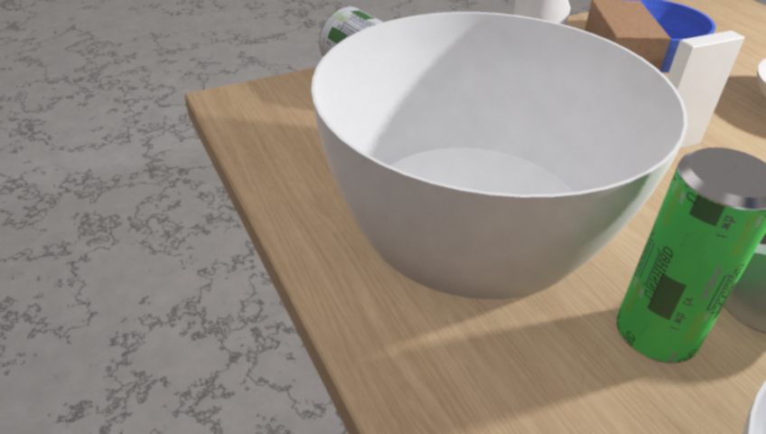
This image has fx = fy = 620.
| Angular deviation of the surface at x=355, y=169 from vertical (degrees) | 6 |
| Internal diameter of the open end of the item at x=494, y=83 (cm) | 24.6 |
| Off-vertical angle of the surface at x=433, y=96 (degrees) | 19 |
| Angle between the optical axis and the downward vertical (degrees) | 50 |
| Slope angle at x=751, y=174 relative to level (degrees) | 0 |
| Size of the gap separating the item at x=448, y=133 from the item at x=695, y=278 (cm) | 0.9 |
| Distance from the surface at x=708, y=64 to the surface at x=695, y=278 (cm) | 26.6 |
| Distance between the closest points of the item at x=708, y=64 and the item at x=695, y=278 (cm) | 19.5 |
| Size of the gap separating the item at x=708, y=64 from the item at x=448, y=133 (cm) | 7.5 |
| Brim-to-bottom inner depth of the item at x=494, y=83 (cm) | 11.3 |
